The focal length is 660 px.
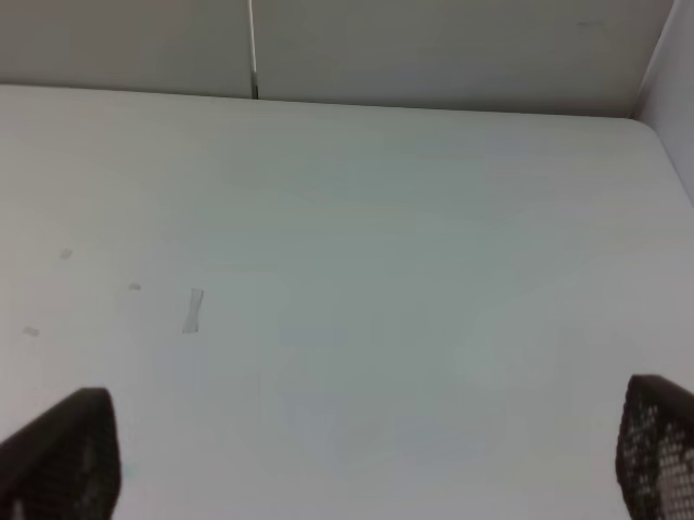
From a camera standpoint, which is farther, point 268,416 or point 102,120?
point 102,120

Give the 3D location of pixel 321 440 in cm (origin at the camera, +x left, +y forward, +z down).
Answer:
(1.7, 41.3, 11.1)

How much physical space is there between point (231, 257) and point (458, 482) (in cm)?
24.2

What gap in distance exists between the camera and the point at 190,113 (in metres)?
0.661

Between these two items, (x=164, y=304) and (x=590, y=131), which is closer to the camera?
(x=164, y=304)

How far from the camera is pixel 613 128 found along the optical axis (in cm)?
68.1

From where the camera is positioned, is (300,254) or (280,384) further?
(300,254)

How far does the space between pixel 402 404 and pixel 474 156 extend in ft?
0.961

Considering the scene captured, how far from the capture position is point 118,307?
48.0cm

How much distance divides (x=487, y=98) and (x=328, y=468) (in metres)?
0.447

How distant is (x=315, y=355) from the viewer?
18.03 inches

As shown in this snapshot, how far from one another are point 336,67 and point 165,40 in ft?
0.553

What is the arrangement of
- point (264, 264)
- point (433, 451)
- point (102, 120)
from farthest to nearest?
point (102, 120)
point (264, 264)
point (433, 451)

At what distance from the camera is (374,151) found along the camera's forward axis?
632mm

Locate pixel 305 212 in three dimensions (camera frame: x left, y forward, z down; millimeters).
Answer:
(37, 563, -43)

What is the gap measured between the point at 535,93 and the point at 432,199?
7.86 inches

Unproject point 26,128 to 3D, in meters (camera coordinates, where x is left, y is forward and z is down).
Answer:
(0.303, 0.627, -0.127)

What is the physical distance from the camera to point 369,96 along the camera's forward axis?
2.274ft

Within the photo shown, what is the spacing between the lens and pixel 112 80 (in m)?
0.681

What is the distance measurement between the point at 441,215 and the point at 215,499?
0.303 m

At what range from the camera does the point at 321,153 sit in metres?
0.626

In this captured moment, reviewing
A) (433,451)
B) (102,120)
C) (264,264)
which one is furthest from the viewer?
(102,120)

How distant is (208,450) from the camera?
40.4cm
